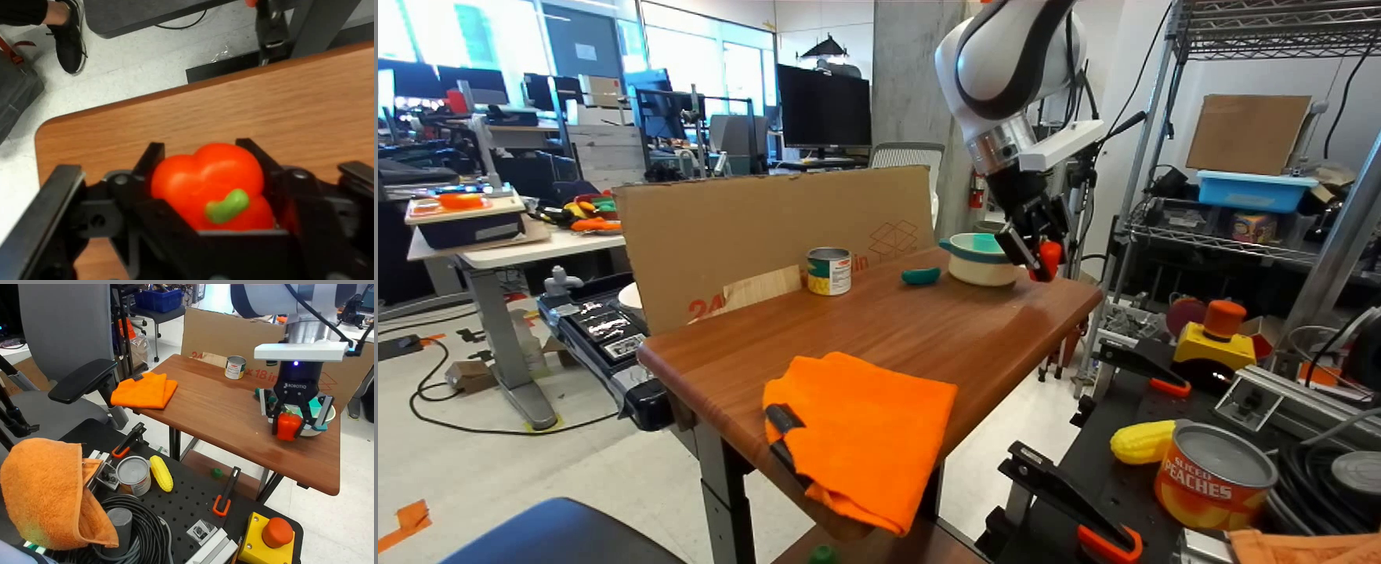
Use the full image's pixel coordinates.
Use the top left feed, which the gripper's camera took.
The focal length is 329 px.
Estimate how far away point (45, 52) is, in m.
1.14
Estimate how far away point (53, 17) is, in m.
0.96
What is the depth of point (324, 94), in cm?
20.0
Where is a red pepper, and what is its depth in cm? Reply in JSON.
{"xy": [211, 178], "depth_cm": 12.4}
